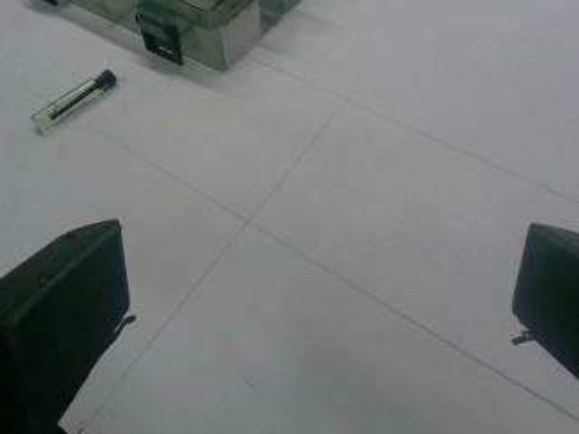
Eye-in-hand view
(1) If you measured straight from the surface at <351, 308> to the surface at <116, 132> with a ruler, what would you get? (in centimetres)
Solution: The distance from the surface at <351, 308> to the surface at <116, 132> is 15.6 centimetres.
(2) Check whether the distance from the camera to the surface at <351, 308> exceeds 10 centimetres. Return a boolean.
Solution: true
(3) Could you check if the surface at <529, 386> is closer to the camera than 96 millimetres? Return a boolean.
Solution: false
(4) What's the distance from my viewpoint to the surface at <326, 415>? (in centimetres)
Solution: The depth of the surface at <326, 415> is 14.7 centimetres.
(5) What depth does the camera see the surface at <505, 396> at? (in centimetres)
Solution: The depth of the surface at <505, 396> is 14.9 centimetres.
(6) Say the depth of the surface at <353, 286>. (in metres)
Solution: The range from the camera to the surface at <353, 286> is 0.171 metres.
